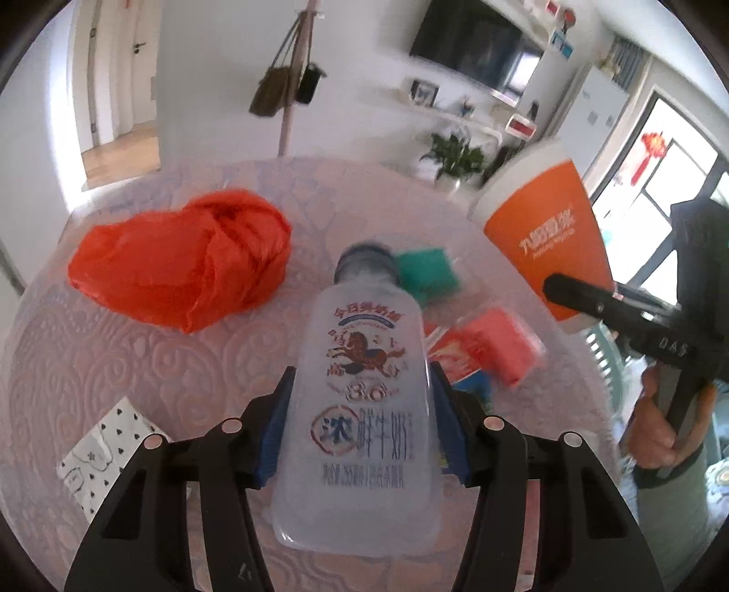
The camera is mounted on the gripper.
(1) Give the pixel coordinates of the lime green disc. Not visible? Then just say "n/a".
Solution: n/a
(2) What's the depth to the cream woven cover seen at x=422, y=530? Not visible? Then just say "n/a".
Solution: n/a
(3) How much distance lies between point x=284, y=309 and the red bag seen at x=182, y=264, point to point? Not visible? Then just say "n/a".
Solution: 69 mm
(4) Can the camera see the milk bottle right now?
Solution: yes
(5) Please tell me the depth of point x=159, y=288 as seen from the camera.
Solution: 107 mm
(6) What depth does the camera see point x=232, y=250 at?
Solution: 129 mm
